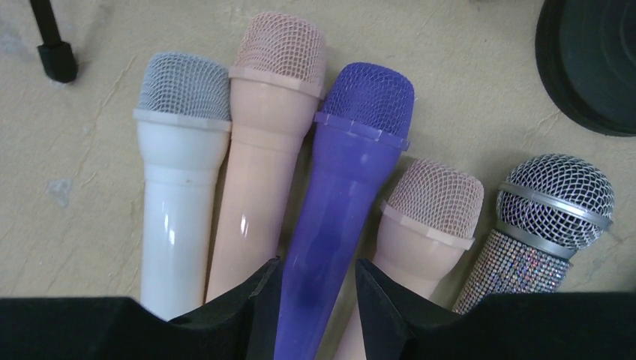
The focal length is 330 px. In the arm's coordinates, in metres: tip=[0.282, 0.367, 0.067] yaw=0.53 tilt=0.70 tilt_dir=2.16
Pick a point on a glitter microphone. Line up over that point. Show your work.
Glitter microphone: pixel (555, 199)
Spot straight below the gripper: (320, 254)
Error right in the picture ~ 0.110 m
Error up in the picture ~ 0.028 m
Picture right, in the arm's axes = (cos(yaw), sin(yaw)) = (cos(0.53), sin(0.53)) = (0.863, 0.506)
Picture up, in the arm's axes = (-sin(yaw), cos(yaw)) = (-0.506, 0.863)
Move = error right * picture right + error up * picture up = 0.110 * (0.863, 0.506) + 0.028 * (-0.506, 0.863) = (0.081, 0.080) m
Goal = tip + move = (0.282, 0.367) + (0.081, 0.080) = (0.363, 0.447) m
Length of the move = sqrt(0.081**2 + 0.080**2) = 0.114 m
Lined up before moving (within 0.02 m)? 0.114 >= 0.02, so no
